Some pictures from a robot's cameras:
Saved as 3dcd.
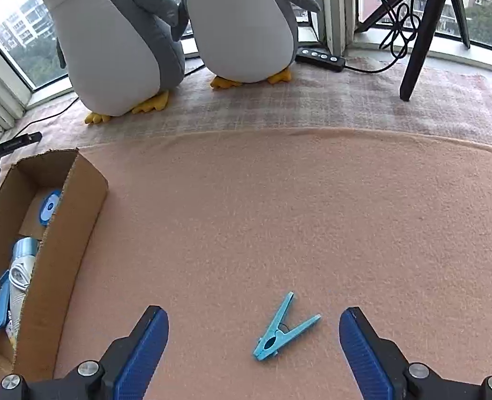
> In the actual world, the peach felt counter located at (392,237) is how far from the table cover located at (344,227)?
3.7cm.
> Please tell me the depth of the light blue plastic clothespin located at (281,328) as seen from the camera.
17.8cm.
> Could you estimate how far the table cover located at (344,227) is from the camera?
20.5cm.
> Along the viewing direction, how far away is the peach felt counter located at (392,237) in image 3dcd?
19.1cm.
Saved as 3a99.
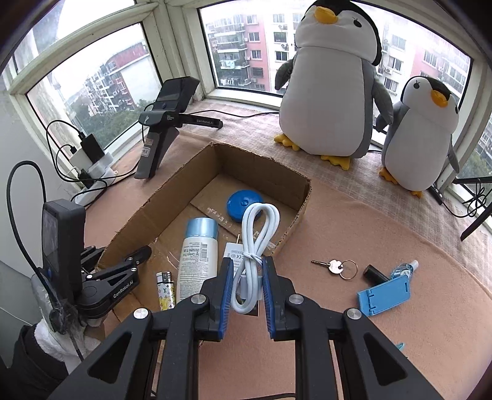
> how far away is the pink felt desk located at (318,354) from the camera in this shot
4.5cm.
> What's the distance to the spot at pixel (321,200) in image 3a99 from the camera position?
25.7cm.
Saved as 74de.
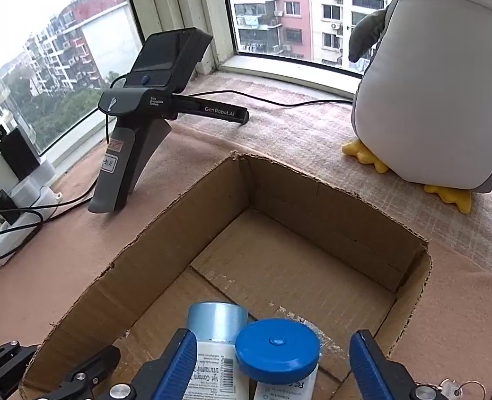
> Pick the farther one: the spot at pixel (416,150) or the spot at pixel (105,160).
The spot at pixel (105,160).
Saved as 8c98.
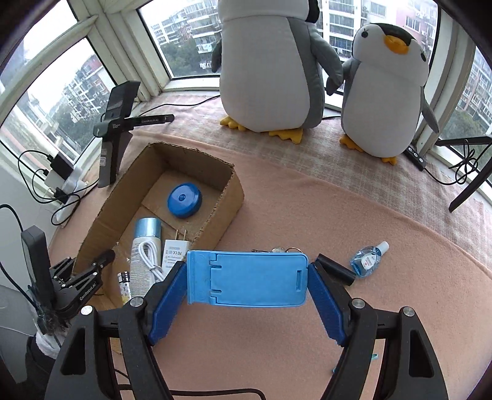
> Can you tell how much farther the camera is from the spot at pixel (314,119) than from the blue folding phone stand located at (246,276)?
14.2cm.
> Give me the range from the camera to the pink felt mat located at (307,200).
21.8cm.
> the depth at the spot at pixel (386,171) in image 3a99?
26.1cm.
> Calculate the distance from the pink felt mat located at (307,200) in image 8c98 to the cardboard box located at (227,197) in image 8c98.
9.7cm.
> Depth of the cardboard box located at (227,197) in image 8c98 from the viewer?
18.7cm.
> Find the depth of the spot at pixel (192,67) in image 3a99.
40.3cm.
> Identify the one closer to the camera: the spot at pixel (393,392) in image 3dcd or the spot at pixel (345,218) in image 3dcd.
The spot at pixel (393,392) in image 3dcd.
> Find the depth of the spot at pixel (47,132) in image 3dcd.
41.4cm.
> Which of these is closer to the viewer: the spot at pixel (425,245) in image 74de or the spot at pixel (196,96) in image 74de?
The spot at pixel (425,245) in image 74de.
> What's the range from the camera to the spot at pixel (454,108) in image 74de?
19.0cm.
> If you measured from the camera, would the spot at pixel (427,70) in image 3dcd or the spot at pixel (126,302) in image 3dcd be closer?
The spot at pixel (126,302) in image 3dcd.
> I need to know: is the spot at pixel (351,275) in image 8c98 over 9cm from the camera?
Yes.
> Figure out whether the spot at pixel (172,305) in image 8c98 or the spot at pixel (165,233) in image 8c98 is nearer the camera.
The spot at pixel (172,305) in image 8c98.
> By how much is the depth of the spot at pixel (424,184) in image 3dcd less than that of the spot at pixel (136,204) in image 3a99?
9.1cm.
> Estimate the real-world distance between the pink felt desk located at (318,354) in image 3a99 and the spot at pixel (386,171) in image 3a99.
33.1cm.
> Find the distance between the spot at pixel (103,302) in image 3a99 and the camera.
12.0cm.
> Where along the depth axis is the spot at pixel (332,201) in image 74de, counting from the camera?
18.8cm.
